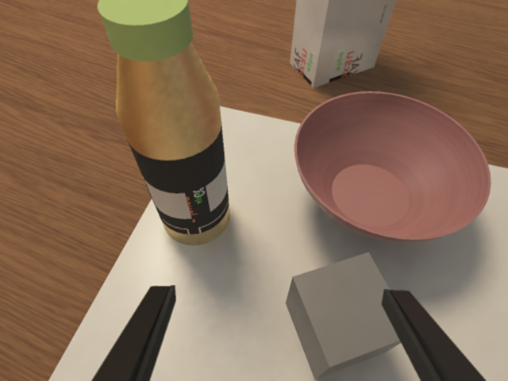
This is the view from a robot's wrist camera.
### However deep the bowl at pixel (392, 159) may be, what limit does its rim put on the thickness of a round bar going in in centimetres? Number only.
10.8

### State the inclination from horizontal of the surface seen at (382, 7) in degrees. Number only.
90

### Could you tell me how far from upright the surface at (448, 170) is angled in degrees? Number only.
36

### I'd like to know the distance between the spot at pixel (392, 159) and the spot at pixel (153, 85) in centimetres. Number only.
18.0

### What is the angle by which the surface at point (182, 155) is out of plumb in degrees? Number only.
1

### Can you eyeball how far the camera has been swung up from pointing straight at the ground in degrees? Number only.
35

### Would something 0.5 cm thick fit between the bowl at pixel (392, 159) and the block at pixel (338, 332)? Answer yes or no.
yes

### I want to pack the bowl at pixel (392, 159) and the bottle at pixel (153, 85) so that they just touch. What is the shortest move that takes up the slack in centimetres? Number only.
4.0

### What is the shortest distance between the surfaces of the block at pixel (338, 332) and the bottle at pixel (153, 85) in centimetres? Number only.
5.9

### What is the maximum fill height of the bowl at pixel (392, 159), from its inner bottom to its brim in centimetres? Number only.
4.1

